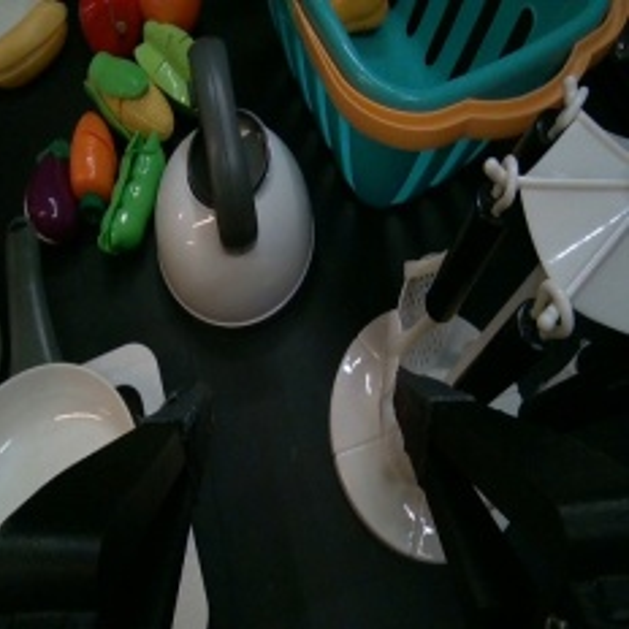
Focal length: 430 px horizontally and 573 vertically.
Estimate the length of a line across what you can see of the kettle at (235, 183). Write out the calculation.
Actual size ≈ 10.0 cm
Edges: (161, 183), (302, 183)
Size in pixels = 302 - 161 = 141 px
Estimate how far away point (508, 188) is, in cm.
12.9
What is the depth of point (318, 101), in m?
0.319
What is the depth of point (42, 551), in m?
0.070
